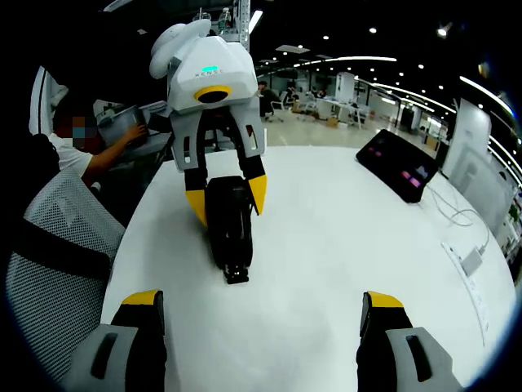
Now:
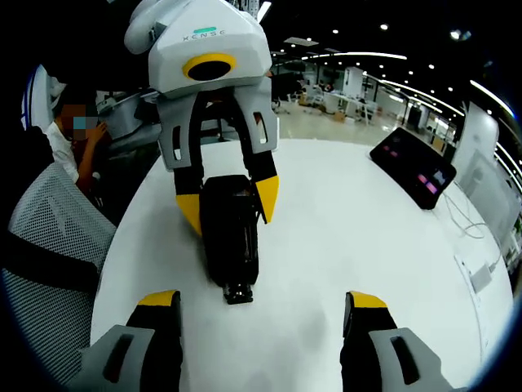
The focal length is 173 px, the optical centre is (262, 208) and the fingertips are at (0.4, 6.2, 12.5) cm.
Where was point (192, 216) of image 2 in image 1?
[198, 208]
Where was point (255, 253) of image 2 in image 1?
[249, 236]
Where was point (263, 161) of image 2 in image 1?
[253, 163]
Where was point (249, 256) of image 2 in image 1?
[245, 236]
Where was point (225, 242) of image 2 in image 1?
[227, 226]
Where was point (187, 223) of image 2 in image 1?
[194, 215]
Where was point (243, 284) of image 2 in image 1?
[240, 265]
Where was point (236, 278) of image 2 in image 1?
[234, 260]
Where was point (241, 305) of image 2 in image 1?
[238, 284]
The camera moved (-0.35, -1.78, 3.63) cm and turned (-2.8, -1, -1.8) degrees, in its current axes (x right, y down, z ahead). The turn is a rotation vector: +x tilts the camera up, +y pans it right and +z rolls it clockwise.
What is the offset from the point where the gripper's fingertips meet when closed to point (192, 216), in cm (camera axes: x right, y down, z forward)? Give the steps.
In image 1: (198, 208)
Lens distortion: small
Corrected for the turn = (198, 208) rotated by (2.8, 1, 1.8) degrees = (201, 198)
Disparity in y = 198 − 216 = -18 px
Pixels from centre = 198 − 208 = -10 px
Depth = (focal length × move down − pixels from centre × move ahead) ÷ disparity = (173 × (-1.78) − (-10) × 3.63) ÷ (-18) = (-307.94 − (-36.3)) ÷ (-18) = -271.64 ÷ (-18) = 15.1 cm
Right of the camera ≈ -6.5 cm
Down from the camera ≈ 0.8 cm
From the fingertips = (right, down, depth) − fingertips = (-6.5, 0.8, 15.1) − (0.4, 6.2, 12.5) = (-6.9, -5.4, 2.6) cm
Between the fingers? no
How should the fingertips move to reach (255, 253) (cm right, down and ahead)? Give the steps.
In image 1: (249, 236)
Lens distortion: small
Corrected for the turn = (249, 236) rotated by (2.8, 1, 1.8) degrees = (251, 227)
Disparity in y = 227 − 253 = -26 px
Pixels from centre = 227 − 208 = 19 px
Depth = (focal length × move down − pixels from centre × move ahead) ÷ disparity = (173 × (-1.78) − 19 × 3.63) ÷ (-26) = (-307.94 − 68.97) ÷ (-26) = -376.91 ÷ (-26) = 14.5 cm
Right of the camera = (x − centre x) × depth ÷ focal length = (255 − 262) × 14.5 ÷ 173 = -0.6 cm
Down from the camera = (y − centre y) × depth ÷ focal length = (253 − 208) × 14.5 ÷ 173 = 3.8 cm
From the fingertips = (right, down, depth) − fingertips = (-0.6, 3.8, 14.5) − (0.4, 6.2, 12.5) = (-1.0, -2.4, 2.0) cm
Between the fingers? no
